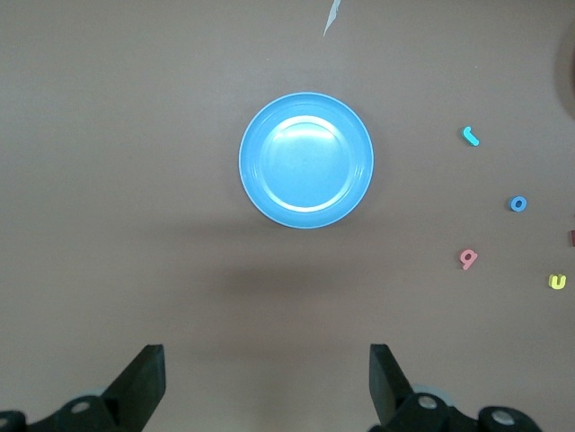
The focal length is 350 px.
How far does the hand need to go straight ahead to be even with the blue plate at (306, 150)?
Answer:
roughly 37.7 cm
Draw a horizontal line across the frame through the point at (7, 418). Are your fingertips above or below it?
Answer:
above
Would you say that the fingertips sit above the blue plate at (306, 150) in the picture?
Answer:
no
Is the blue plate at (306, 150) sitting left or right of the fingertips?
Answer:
right
